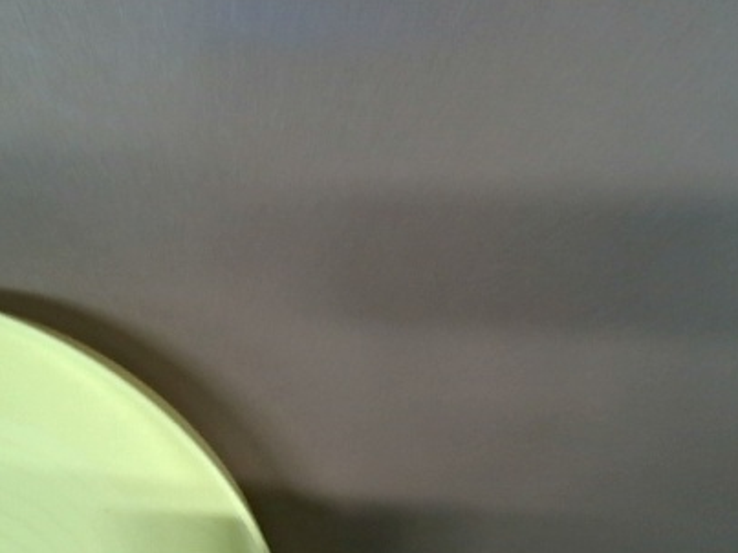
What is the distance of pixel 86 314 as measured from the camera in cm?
16.4

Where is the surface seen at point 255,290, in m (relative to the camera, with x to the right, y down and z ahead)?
(-0.026, 0.003, 0.162)

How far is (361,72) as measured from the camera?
15.2 centimetres

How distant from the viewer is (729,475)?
0.166 metres

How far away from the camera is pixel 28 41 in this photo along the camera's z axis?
15.3 cm

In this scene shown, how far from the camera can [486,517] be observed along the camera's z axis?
0.559 feet

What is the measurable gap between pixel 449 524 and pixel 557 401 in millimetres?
41

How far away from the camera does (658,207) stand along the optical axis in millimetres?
156

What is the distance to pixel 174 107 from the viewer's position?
15.5 centimetres

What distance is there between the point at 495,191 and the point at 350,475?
0.075 metres

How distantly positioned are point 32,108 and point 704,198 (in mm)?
147

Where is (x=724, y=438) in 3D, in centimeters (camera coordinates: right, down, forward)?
(8.4, 3.8, 16.5)

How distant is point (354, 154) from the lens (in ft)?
0.510

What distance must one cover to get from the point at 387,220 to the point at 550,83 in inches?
1.74

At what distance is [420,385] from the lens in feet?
0.541

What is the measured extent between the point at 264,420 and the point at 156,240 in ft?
0.160

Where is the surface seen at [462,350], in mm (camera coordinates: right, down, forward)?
(21, 17, 163)

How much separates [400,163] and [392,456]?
6.9 cm
